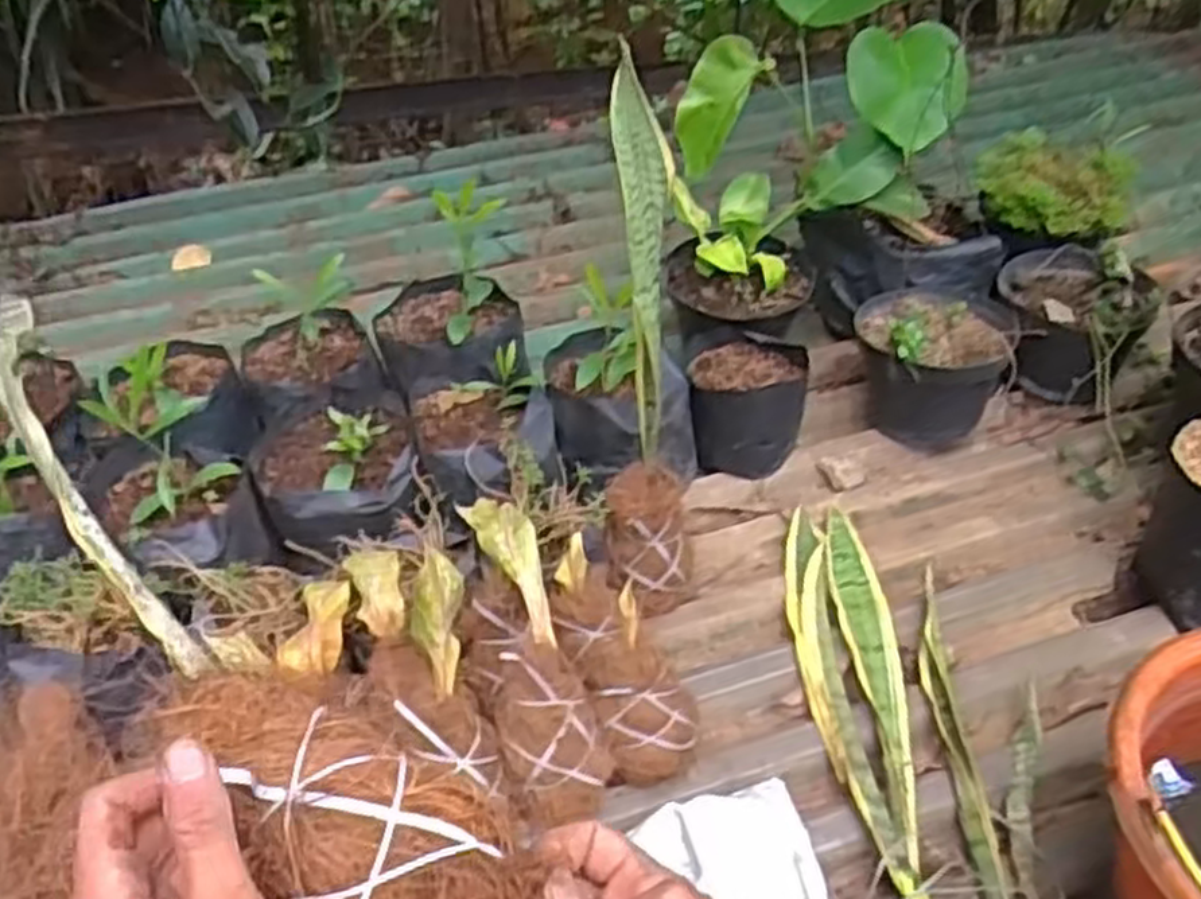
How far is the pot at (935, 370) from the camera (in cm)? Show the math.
Edge pixels: (855, 333), (1017, 333)
Physical span ≈ 18.7 cm
Apparent span = 1017 − 855 = 162 px
Focal length ≈ 1040 px
Distance = focal length × physical span ÷ apparent span = 1040 × 18.7 ÷ 162 = 120.0 cm
